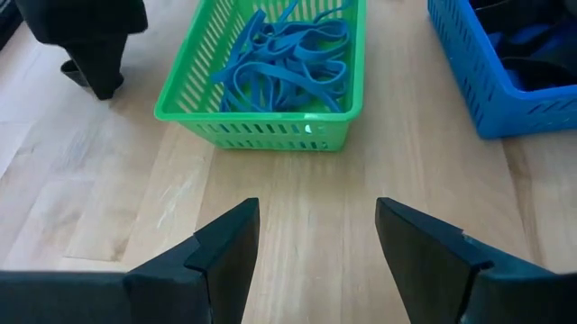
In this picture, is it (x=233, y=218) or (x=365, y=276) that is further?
(x=365, y=276)

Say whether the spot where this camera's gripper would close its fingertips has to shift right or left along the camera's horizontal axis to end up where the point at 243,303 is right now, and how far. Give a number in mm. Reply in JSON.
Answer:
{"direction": "left", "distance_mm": 24}

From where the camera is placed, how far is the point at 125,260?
0.187 metres

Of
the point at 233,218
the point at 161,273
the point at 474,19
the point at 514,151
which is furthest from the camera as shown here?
the point at 514,151

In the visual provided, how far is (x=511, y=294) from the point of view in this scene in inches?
1.93

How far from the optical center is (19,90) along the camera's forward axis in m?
0.295

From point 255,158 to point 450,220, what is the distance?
12.5 centimetres

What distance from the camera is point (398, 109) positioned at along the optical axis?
0.200 m

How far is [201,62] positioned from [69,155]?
14.3 centimetres

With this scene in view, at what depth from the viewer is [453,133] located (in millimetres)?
184

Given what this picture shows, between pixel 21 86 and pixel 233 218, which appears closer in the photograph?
pixel 233 218

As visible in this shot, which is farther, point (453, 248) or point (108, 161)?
point (108, 161)

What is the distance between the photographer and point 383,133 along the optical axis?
193mm

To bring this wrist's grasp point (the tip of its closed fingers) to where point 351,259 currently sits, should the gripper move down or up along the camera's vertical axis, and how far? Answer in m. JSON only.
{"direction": "down", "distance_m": 0.033}

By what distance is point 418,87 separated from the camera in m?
0.205

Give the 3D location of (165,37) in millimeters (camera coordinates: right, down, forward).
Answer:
(-125, -127, 288)

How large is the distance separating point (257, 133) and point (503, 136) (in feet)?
0.479

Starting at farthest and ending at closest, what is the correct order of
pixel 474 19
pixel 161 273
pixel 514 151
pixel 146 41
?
pixel 146 41
pixel 514 151
pixel 474 19
pixel 161 273

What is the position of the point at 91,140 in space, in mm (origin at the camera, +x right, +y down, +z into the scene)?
(-167, -20, 243)

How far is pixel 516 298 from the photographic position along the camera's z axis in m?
0.048

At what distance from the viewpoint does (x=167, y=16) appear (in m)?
0.304

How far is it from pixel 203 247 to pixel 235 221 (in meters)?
0.017

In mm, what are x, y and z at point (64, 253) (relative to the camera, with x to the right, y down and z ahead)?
(-155, 61, 198)

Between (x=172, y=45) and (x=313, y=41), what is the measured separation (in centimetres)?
15.1

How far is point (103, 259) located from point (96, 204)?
0.144ft

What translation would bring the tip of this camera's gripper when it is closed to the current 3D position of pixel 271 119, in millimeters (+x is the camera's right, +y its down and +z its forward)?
(-20, -42, 40)

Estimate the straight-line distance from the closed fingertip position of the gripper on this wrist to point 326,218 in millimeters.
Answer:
67
